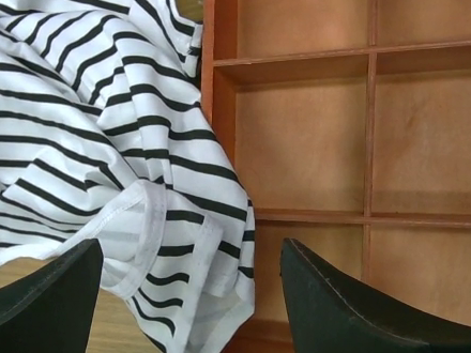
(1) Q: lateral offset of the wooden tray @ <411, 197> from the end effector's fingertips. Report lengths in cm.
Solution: Right: 12.4 cm.
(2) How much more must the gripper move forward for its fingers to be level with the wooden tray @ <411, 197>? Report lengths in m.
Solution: Roughly 0.071 m.
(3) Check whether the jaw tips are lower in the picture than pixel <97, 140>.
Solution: Yes.
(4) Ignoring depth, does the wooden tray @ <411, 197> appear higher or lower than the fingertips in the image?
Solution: Higher.
